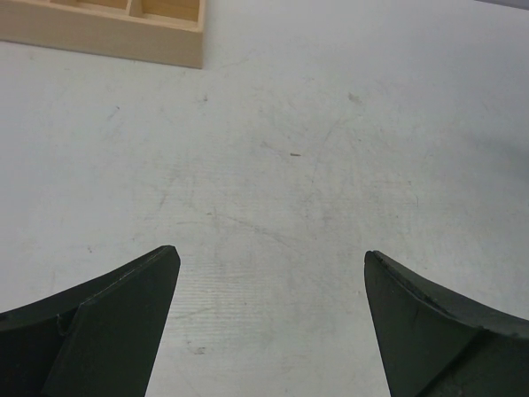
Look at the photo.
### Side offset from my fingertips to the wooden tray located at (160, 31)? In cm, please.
13.0 cm left

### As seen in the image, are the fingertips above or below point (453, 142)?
below

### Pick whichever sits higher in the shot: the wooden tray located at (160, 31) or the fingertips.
the wooden tray located at (160, 31)

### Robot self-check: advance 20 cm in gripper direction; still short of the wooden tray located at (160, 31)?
yes

